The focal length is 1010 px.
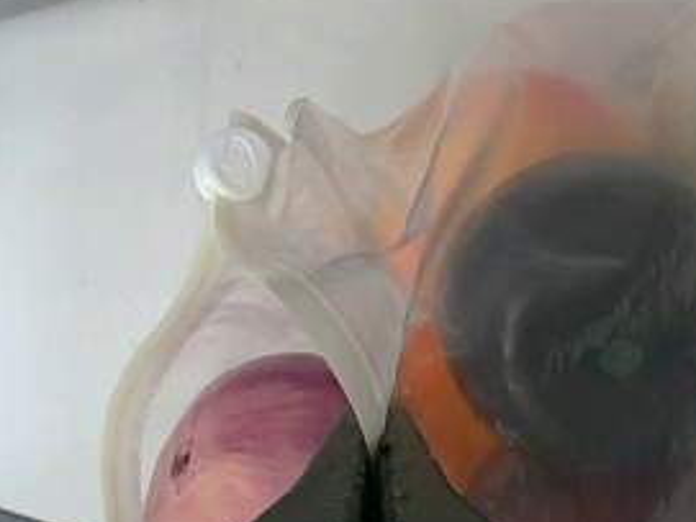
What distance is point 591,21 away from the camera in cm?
38.7

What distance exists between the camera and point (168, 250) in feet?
1.621

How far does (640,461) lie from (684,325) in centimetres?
4.1

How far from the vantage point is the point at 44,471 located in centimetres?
53.8

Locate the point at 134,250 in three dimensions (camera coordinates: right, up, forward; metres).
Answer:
(-0.114, 0.006, 0.505)

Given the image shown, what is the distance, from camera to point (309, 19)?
17.87 inches

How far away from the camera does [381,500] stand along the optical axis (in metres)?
0.118

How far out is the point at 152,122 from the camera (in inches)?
19.62

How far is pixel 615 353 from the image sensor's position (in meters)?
0.259

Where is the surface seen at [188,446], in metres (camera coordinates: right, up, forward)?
(-0.047, -0.051, 0.270)

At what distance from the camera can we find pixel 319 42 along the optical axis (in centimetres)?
45.2

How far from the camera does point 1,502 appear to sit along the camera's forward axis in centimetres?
55.5

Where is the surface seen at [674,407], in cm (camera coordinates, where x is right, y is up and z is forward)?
(8.7, -3.9, 26.4)

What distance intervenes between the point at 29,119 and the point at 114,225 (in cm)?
8.5
